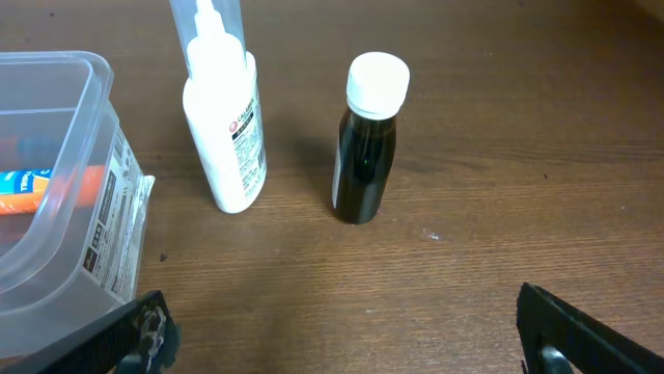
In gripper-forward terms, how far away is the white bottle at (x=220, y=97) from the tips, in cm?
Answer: about 9.9 cm
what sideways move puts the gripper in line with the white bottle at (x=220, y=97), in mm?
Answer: left: 55 mm
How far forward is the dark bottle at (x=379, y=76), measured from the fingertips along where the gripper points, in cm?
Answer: about 9.9 cm
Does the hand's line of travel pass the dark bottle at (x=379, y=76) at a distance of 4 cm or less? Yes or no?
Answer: no
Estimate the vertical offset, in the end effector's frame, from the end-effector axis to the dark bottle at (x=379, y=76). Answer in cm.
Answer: up: 5.2 cm
